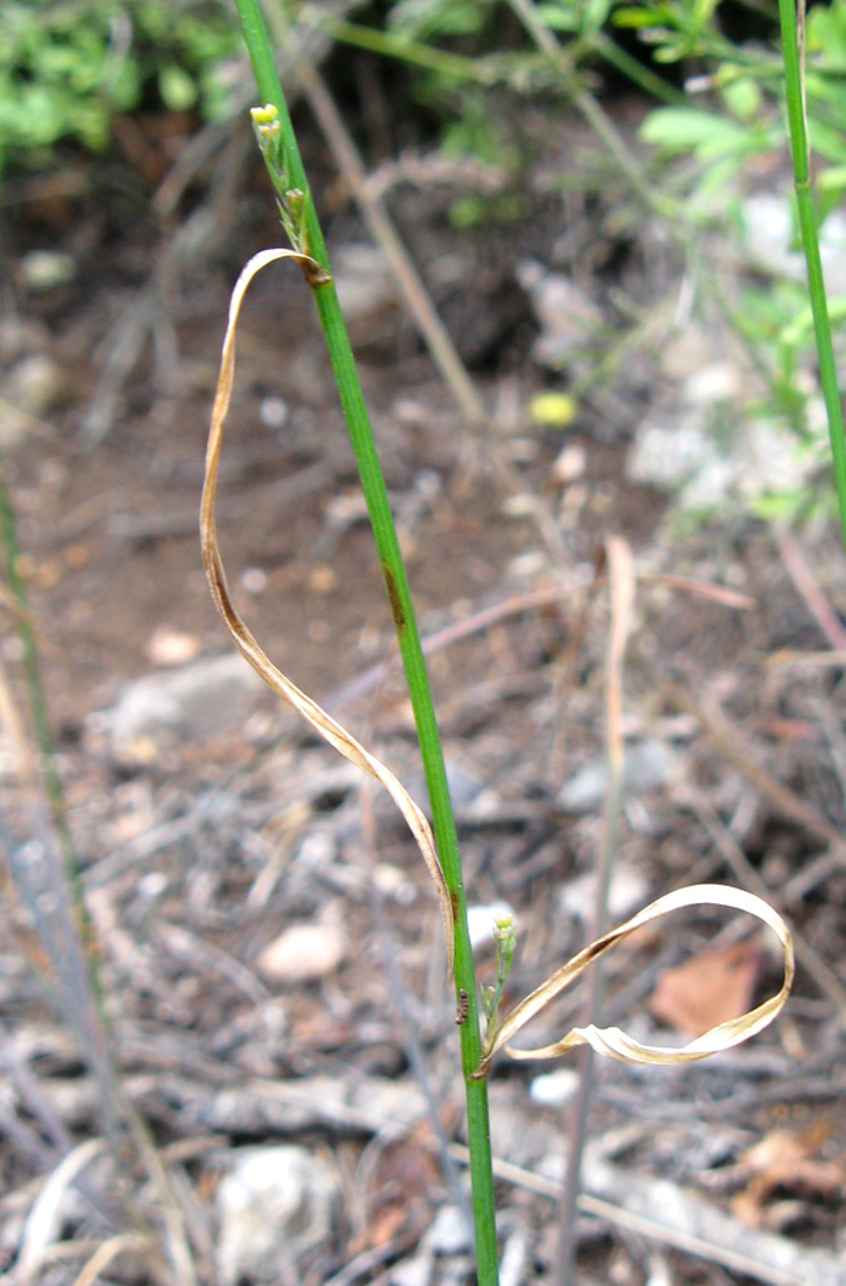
The real-world distance between the curled dried leaf at [240, 627] and the small pebble at [303, 953] is approximately 24 cm.
The distance between the lens and the green flower bud cluster at [280, 176] is 23 cm.
Of point [630, 405] and the curled dried leaf at [240, 627], the one nearer the lens is the curled dried leaf at [240, 627].
